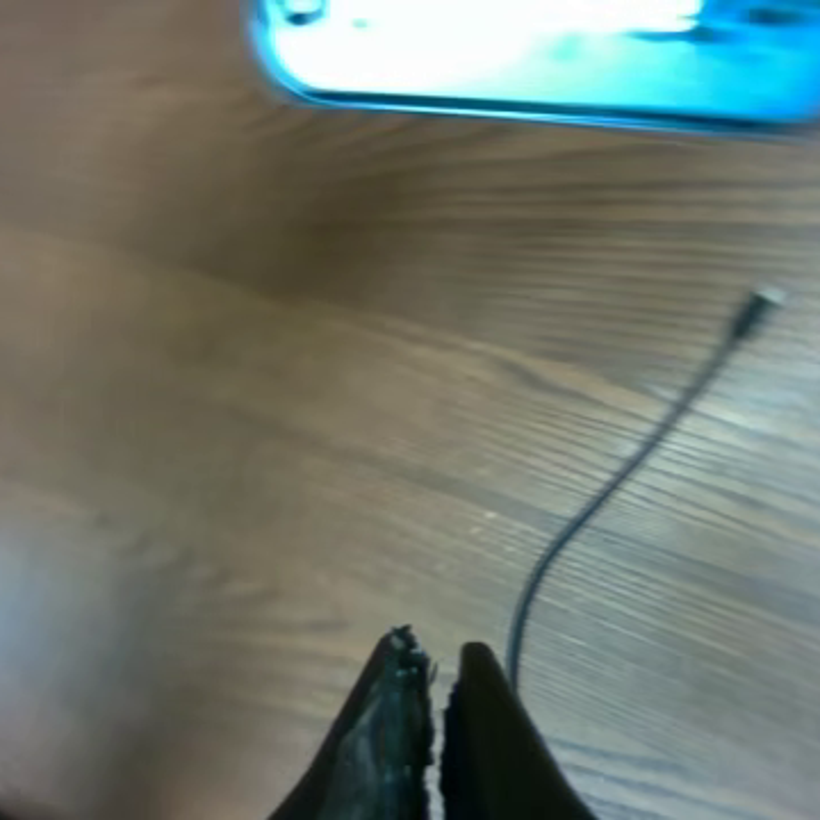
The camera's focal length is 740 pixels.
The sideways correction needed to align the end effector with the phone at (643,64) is 9.6 cm right.
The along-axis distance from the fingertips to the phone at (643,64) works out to 34.4 cm.
